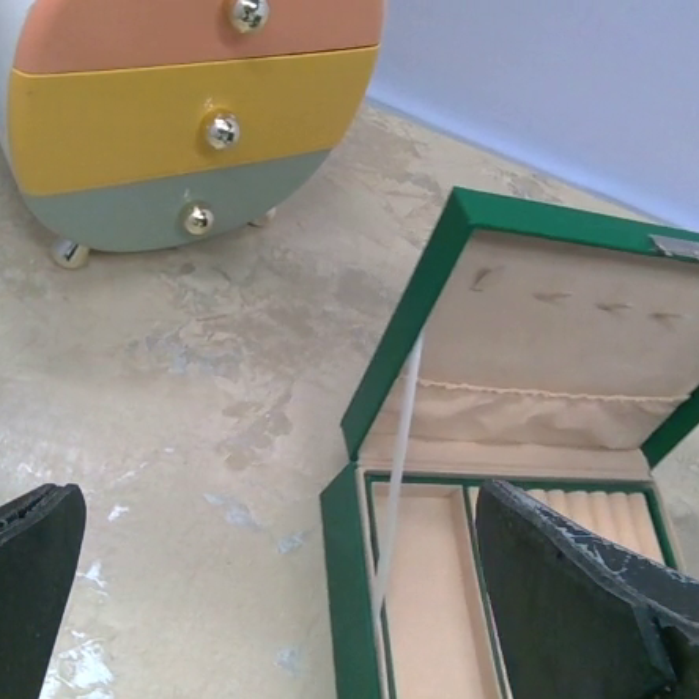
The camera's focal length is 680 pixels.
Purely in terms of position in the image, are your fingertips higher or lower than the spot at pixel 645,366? Lower
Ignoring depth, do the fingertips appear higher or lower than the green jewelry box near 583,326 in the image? Lower
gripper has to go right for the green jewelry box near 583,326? Yep
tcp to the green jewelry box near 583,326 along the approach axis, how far 7.7 inches
